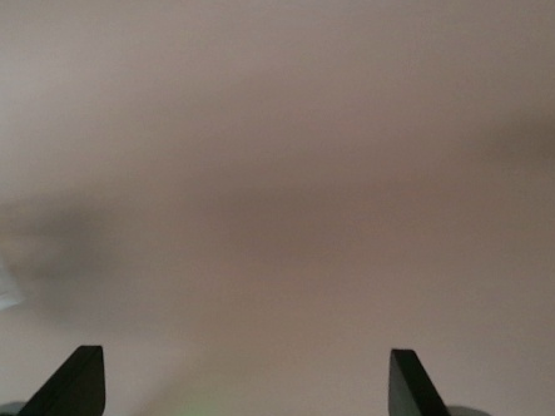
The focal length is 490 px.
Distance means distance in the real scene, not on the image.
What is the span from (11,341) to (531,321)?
101.9cm

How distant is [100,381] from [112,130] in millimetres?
505

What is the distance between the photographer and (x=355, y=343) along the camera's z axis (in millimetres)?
570

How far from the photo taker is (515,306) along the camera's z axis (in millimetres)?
451

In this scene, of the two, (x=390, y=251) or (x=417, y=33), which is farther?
(x=390, y=251)

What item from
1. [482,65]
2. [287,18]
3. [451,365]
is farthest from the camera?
[451,365]

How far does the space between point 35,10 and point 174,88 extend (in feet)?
0.713

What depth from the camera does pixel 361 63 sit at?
0.417 metres

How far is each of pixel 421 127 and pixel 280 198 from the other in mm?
176

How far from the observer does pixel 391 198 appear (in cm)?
46.3

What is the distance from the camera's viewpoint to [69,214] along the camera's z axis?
73.9cm

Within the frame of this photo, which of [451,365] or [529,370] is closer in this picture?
[529,370]

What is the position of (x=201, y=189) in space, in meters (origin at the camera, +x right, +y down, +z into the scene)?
(-0.091, -0.022, 0.581)

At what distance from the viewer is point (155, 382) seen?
83.9 centimetres

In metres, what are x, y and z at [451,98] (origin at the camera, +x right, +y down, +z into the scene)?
(0.144, -0.091, 0.395)

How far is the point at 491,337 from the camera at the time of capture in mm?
478

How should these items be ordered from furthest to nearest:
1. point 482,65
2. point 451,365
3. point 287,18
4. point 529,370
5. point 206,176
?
point 206,176 → point 451,365 → point 529,370 → point 287,18 → point 482,65

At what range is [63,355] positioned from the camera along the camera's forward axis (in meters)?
0.960

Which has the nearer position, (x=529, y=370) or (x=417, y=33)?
(x=417, y=33)

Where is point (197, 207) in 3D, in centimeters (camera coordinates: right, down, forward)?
(-9.8, -0.1, 59.8)

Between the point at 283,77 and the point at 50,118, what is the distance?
373 mm

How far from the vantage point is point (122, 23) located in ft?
1.721

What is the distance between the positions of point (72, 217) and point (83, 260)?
0.254 ft
